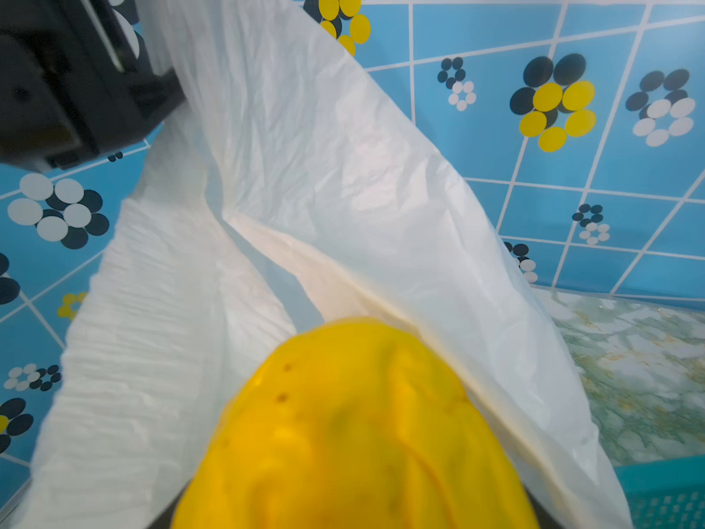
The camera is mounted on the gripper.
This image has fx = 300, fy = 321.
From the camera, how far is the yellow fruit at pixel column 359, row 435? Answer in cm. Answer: About 6 centimeters.
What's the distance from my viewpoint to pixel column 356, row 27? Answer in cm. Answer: About 42 centimeters.
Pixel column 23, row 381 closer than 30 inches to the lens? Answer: Yes.
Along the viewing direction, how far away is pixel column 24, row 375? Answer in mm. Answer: About 433 millimeters.
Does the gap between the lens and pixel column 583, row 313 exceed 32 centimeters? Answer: Yes.
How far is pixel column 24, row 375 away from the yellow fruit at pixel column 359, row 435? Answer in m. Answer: About 0.62 meters.
